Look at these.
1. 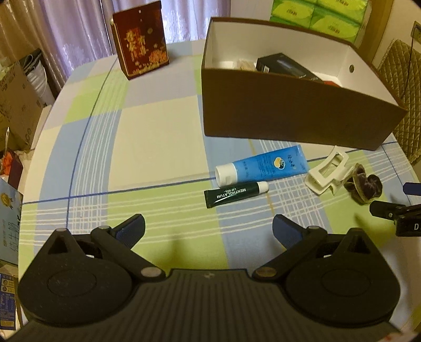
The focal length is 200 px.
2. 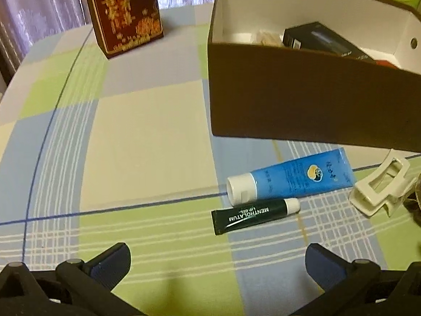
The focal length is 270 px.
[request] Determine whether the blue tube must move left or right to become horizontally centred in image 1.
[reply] Left.
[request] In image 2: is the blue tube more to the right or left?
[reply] Right.
